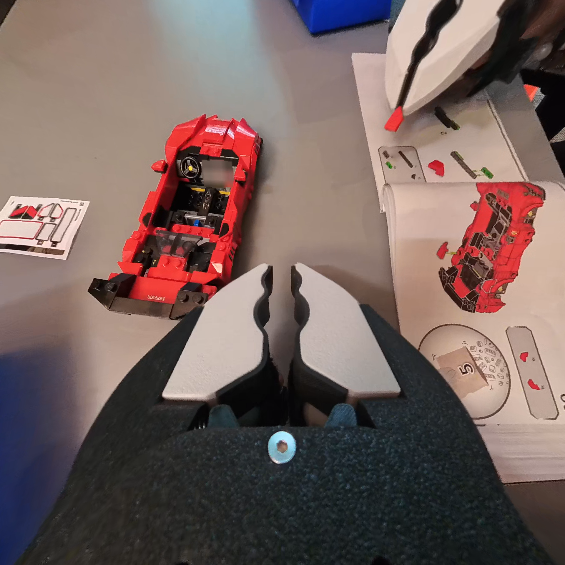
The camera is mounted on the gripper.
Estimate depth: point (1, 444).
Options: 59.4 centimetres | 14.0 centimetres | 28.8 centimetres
14.0 centimetres
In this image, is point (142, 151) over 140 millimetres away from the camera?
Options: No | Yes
Yes
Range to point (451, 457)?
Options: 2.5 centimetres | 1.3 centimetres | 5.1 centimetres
5.1 centimetres
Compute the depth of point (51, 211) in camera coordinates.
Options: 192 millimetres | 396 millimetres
192 millimetres
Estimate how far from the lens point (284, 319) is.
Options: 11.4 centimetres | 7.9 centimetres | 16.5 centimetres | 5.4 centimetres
16.5 centimetres
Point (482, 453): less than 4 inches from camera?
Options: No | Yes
Yes
